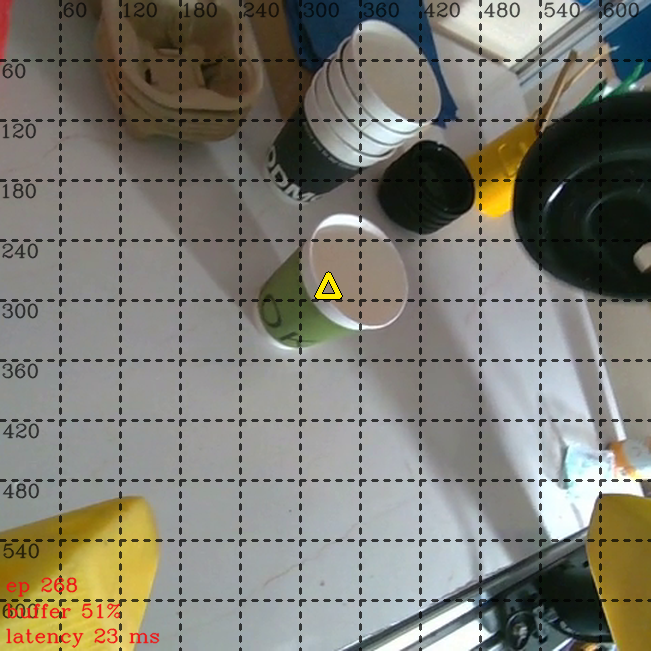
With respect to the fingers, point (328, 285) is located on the left.
